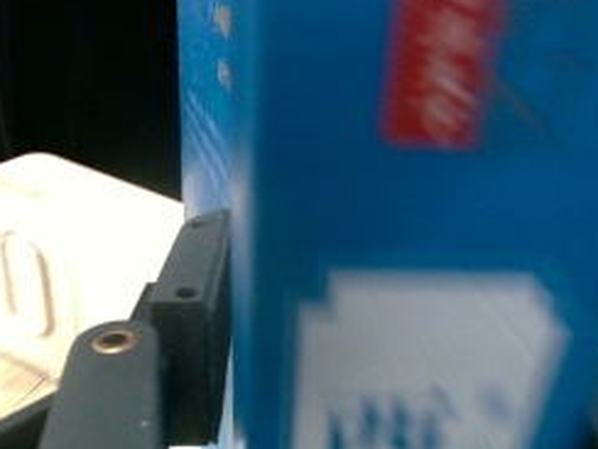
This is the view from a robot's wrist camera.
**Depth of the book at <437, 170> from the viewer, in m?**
0.046 m

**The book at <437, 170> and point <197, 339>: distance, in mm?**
46 mm

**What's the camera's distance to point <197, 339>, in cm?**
7.7 cm

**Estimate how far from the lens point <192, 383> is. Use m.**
0.079 m

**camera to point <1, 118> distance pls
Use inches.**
56.1 in

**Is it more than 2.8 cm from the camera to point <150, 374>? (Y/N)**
Y

